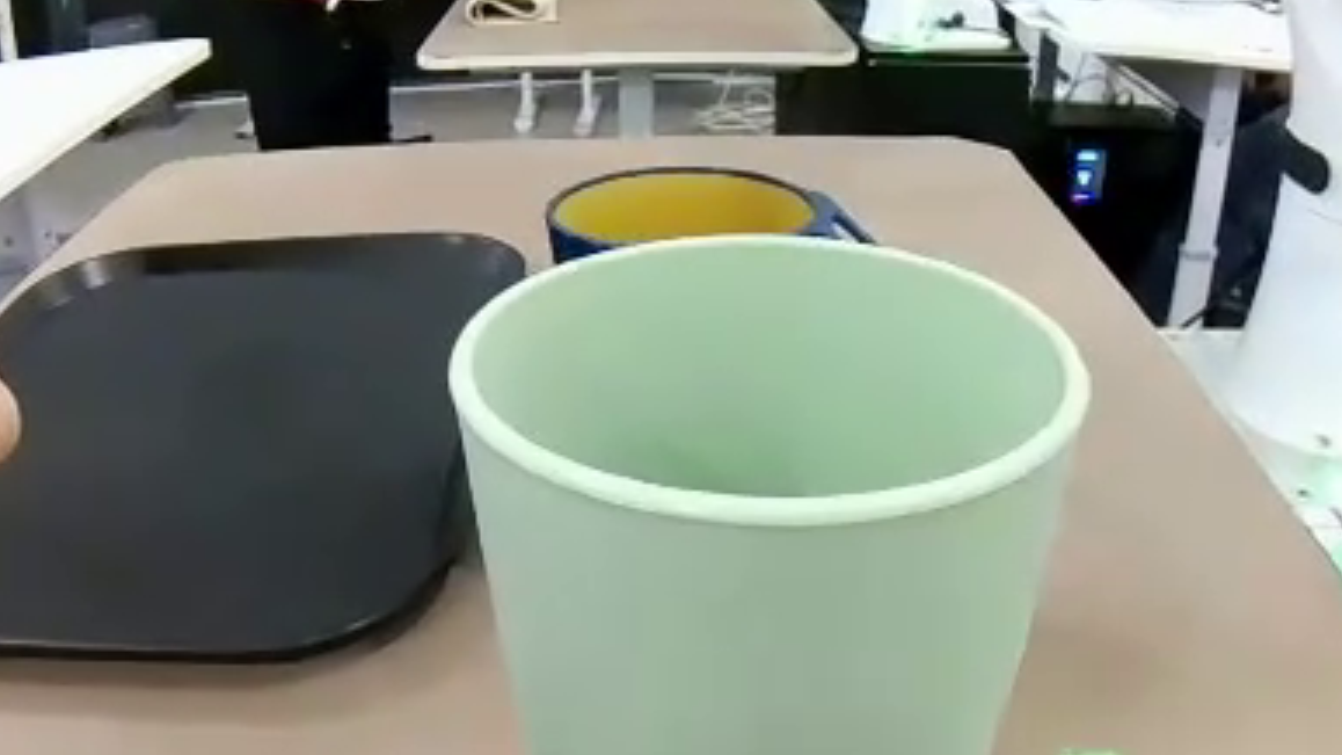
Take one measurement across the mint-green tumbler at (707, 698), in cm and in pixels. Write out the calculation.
Physical size ~ 7.2 cm
Opposite edges: (525, 734), (1027, 637)
Size in pixels = sqrt((1027 - 525)**2 + (734 - 637)**2) = 511 px
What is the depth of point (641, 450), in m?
0.21
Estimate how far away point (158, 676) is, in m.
0.35
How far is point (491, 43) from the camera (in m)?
1.69
